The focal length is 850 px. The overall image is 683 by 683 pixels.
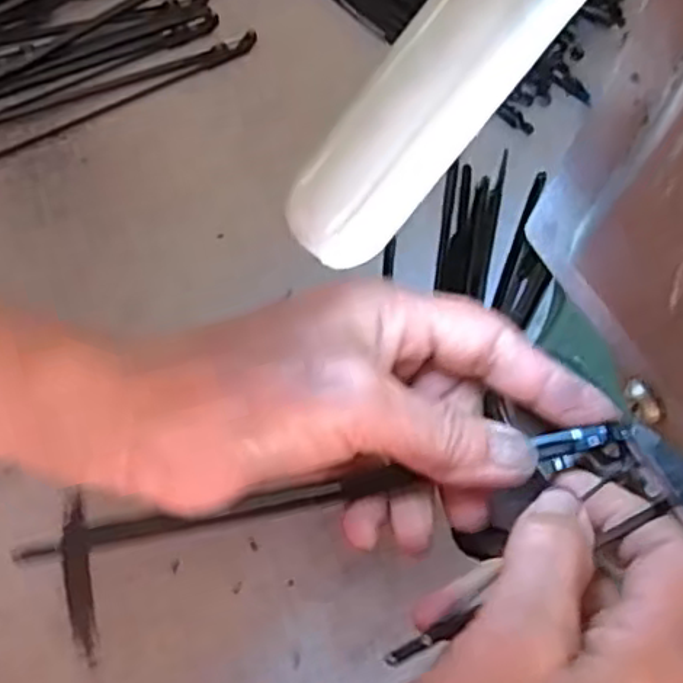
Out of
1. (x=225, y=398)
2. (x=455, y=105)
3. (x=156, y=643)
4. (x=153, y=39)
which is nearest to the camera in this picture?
(x=455, y=105)

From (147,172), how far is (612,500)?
226 millimetres

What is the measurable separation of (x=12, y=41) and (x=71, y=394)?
0.704 feet

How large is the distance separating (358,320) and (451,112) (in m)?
0.092

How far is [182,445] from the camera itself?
22.3cm

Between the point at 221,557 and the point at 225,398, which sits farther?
the point at 221,557

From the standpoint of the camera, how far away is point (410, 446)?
235 millimetres

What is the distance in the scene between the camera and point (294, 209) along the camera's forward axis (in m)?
0.166

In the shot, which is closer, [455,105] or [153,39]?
[455,105]

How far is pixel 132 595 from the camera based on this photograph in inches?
11.53

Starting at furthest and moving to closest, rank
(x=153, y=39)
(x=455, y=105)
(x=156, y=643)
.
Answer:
(x=153, y=39) → (x=156, y=643) → (x=455, y=105)

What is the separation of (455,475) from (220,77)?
0.735 ft

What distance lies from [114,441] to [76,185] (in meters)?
0.162

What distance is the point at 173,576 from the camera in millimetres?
296

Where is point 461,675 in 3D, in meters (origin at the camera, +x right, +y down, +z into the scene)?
(0.029, 0.081, 0.201)

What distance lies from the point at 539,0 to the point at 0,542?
9.89 inches

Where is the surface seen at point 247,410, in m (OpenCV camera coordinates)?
(-0.024, 0.018, 0.218)

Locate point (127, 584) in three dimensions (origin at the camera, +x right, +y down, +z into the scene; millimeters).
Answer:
(-75, 86, 294)

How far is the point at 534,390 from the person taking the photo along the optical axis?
257 mm

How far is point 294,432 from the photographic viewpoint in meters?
0.224

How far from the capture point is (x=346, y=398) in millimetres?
224

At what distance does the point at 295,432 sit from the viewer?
224mm

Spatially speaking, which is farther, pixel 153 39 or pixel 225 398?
pixel 153 39
